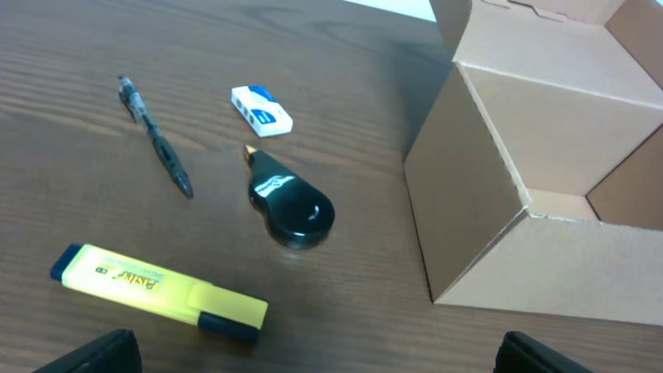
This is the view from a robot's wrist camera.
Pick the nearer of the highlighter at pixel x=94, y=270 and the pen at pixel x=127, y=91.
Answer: The highlighter
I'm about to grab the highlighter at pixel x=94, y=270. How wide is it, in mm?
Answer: About 23mm
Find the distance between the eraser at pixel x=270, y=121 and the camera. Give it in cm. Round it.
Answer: About 31cm
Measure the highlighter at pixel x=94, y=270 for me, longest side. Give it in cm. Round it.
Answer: About 12cm
